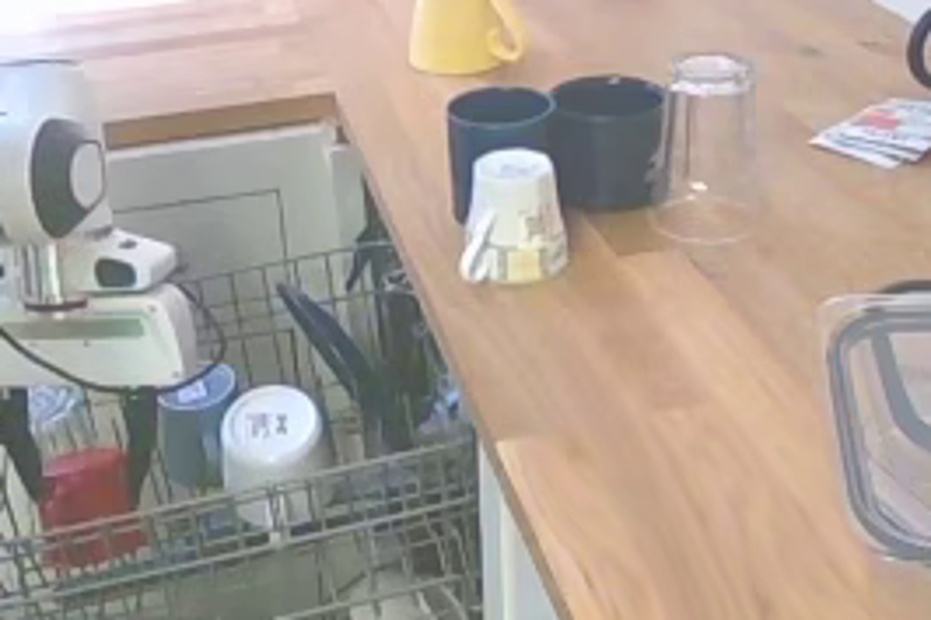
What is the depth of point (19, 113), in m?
0.968
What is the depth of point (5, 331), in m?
1.084
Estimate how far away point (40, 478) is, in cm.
111.6
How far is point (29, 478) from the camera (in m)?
1.104
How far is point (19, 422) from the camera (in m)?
1.098
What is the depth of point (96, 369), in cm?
107.2
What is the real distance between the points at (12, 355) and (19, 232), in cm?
16.8
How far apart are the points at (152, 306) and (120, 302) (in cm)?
2.6
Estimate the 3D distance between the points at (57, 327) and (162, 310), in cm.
9.3
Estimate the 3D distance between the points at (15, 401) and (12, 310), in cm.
7.7
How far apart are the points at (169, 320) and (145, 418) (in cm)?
9.5
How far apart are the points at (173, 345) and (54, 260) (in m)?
0.111
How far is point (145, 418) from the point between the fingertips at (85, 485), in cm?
8.0
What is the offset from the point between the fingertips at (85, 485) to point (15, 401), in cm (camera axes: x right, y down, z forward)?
-5.3, -7.0, -1.2
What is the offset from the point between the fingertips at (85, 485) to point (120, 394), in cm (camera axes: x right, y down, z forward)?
3.5, -7.9, -2.9
